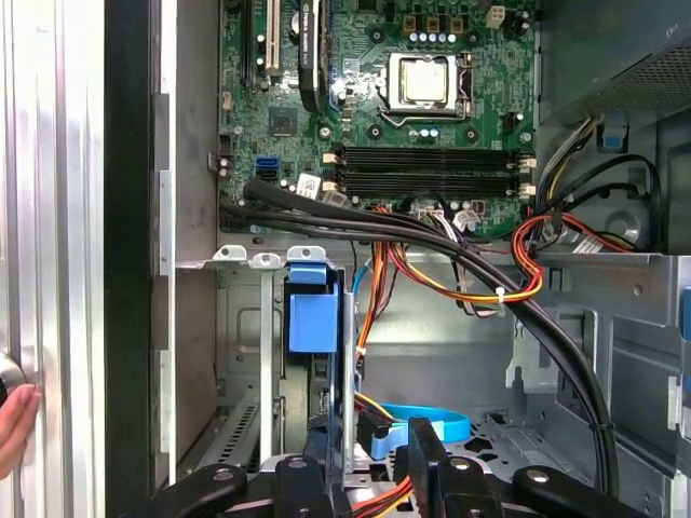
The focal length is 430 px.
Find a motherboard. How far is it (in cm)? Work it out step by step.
Pixel: (392, 105)
Endpoints: (220, 115), (533, 118)
Apparent size = √((533 − 220)² + (118 − 115)²) = 313 px
Actual size ≈ 24.4 cm
Distance from the camera = focal length × actual size ÷ apparent size = 430 × 24.4 ÷ 313 = 33.5 cm
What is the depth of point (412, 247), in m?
0.353
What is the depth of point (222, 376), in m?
0.344
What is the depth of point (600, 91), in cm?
27.2
